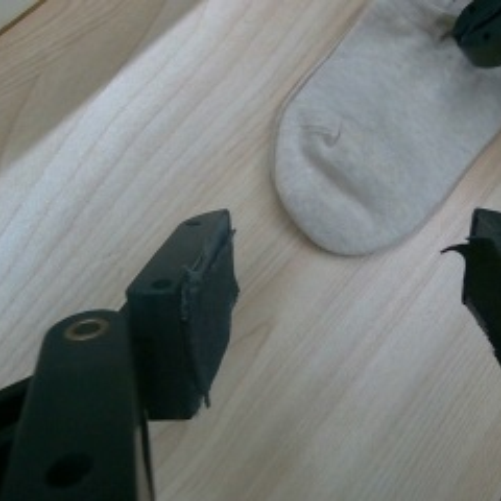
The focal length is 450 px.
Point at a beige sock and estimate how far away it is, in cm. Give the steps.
Position in the image: (395, 113)
Endpoints: (325, 62), (464, 172)
Apparent size = √((464 - 325)² + (172 - 62)²) = 177 px
Real size ≈ 8.3 cm
Depth = focal length · real size / apparent size = 450 · 8.3 / 177 = 21.1 cm
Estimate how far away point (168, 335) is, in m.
0.08
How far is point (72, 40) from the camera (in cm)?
18.3
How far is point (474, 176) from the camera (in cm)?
21.7
